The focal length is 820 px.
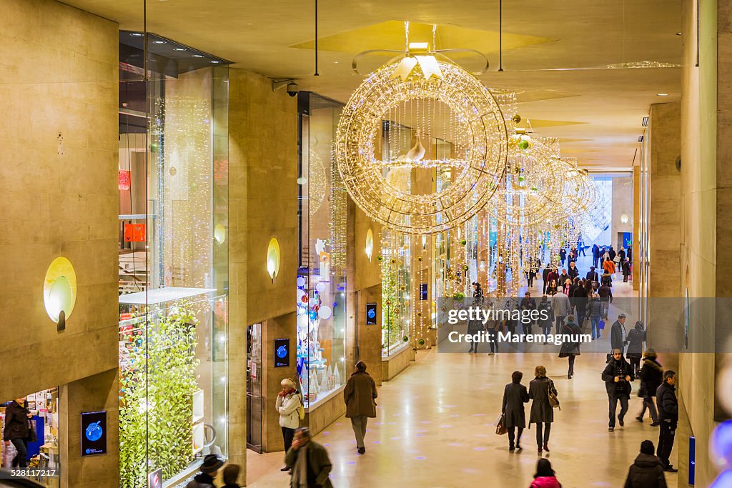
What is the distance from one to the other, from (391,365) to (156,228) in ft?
25.8

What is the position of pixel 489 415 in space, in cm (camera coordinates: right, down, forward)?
(190, 264, 1260)

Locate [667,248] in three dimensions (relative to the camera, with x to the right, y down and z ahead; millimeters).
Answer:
(5015, 71, 13633)

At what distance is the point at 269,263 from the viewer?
10594 mm

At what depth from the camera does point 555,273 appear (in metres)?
26.3

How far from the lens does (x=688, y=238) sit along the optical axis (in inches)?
260

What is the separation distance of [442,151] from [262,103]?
10.3m

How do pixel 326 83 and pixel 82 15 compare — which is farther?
pixel 326 83

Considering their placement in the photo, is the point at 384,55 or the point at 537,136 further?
the point at 537,136

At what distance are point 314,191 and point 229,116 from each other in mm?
2764

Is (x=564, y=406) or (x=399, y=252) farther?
(x=399, y=252)

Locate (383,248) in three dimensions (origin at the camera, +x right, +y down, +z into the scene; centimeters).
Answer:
(35, 9, 1623)

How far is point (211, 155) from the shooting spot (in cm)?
970

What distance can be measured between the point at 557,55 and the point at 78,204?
17.4ft

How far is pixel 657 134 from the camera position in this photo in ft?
44.4

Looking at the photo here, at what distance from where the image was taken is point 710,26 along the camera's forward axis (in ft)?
15.2

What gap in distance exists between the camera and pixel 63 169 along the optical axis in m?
6.62

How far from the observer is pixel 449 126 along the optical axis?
54.8 feet

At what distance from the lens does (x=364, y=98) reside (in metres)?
5.70

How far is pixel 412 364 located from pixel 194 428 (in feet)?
27.5

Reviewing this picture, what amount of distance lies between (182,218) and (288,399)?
2672 mm

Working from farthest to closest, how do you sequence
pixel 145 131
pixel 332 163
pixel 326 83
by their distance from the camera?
pixel 332 163
pixel 326 83
pixel 145 131

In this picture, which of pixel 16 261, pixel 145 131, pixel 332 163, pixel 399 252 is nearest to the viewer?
pixel 16 261
